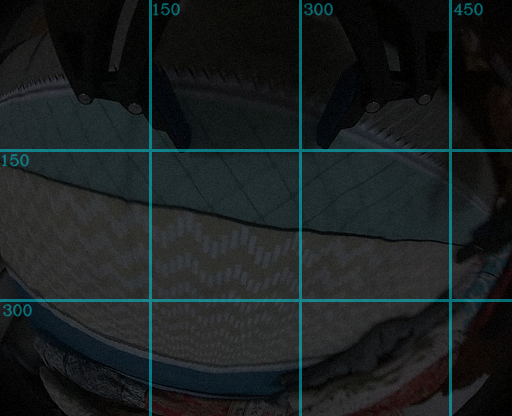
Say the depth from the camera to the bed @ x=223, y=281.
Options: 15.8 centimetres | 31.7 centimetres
15.8 centimetres
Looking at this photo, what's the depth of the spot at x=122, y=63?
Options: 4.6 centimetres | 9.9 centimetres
4.6 centimetres
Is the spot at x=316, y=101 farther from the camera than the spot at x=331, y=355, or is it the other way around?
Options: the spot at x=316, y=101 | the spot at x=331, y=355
the spot at x=331, y=355
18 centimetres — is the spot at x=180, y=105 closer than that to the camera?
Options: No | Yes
Yes
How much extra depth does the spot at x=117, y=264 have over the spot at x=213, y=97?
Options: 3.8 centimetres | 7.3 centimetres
3.8 centimetres
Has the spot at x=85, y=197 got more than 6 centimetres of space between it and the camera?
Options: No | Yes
Yes
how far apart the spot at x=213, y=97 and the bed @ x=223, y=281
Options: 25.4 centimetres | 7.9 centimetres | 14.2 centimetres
14.2 centimetres
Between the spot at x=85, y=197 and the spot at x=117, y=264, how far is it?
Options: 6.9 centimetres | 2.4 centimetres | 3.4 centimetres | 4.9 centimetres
6.9 centimetres
